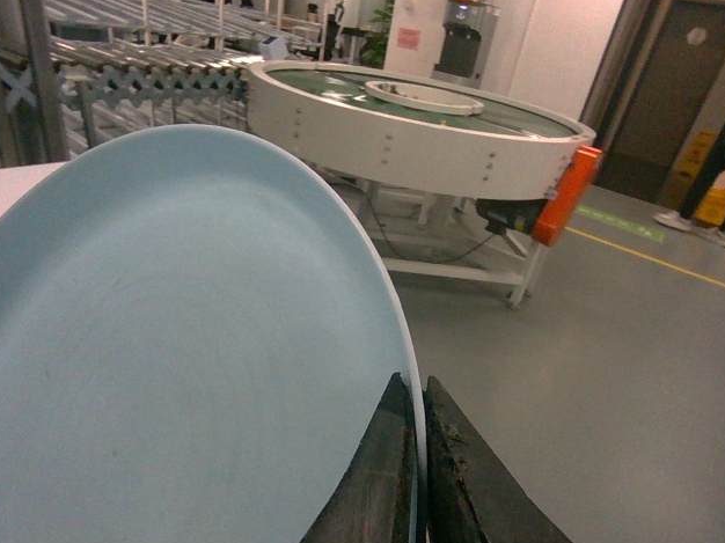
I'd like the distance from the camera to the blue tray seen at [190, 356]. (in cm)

approx. 13.7 centimeters

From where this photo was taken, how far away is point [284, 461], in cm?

approx. 11.5 centimeters

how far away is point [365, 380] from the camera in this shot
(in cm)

approx. 10.8 centimeters

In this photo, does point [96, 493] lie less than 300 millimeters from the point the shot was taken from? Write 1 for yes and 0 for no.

1

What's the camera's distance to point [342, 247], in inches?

approx. 4.8 inches

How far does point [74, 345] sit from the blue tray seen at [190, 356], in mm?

approx. 42 millimeters

